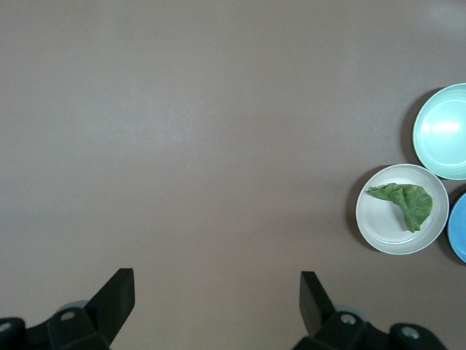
**the plate at pixel (379, 218) how wide
(in m)**
0.193

